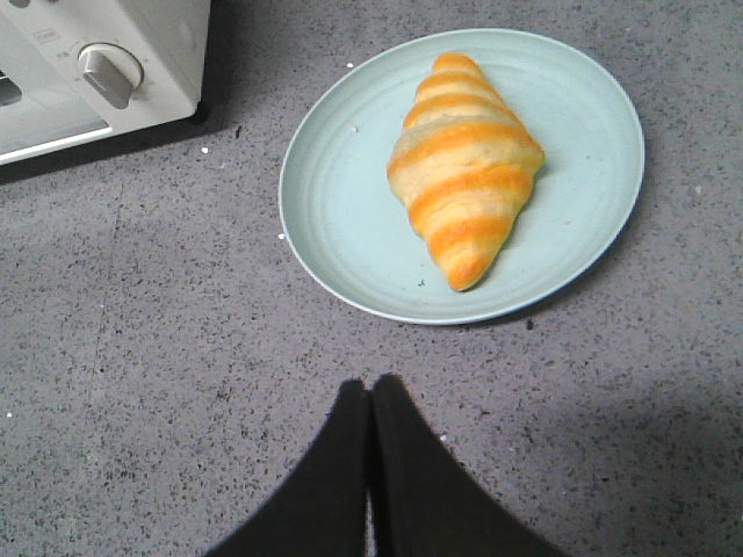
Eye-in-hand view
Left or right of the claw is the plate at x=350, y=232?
Should be left.
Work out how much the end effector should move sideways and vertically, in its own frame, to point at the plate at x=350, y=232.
You'd move 0.013 m left and 0.030 m down.
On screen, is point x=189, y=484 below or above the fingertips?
In the photo, point x=189, y=484 is below the fingertips.
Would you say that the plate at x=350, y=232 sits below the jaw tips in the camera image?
No.
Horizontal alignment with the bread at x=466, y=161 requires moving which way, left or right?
Hmm, right.
